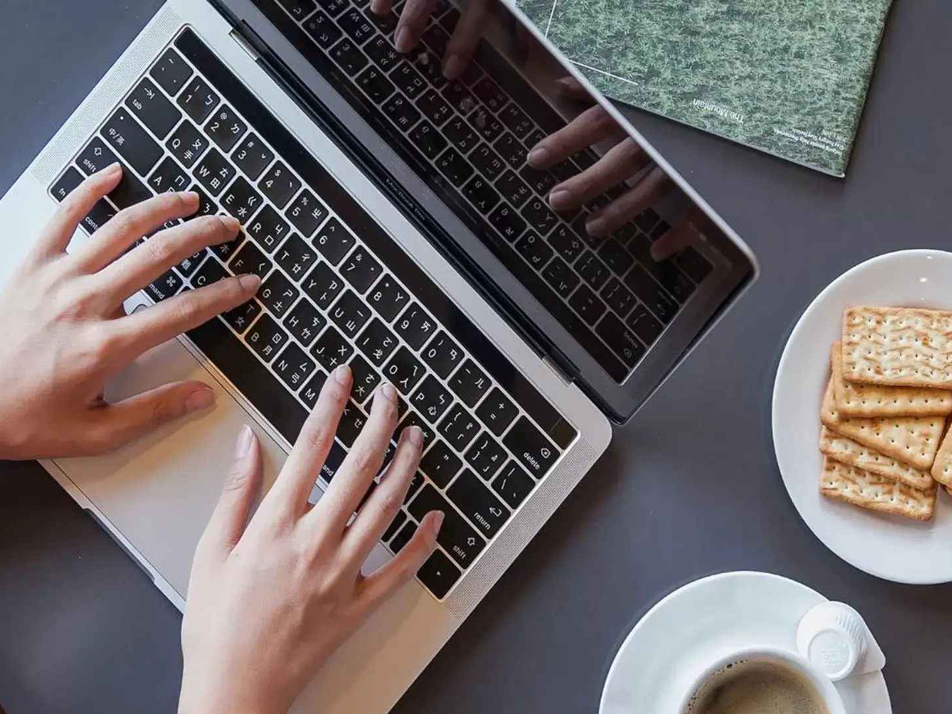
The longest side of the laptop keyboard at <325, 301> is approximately 27 centimetres.
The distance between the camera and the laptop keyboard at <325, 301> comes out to 69 centimetres.
